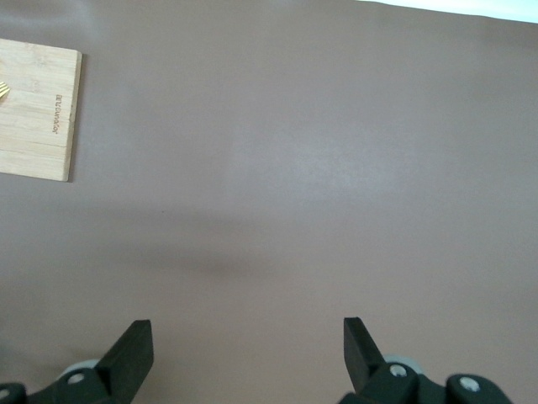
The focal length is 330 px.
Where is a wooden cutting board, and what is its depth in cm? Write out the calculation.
Position in the image: (42, 75)
Edge pixels: (26, 175), (41, 45)
Apparent span = sqrt((41 - 26)**2 + (175 - 45)**2) = 131 px
Actual span ~ 23.3 cm
Depth = focal length * actual span / apparent span = 330 * 23.3 / 131 = 58.7 cm
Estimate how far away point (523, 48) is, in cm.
58.7
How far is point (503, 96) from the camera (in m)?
0.591
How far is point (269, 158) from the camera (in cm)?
60.0
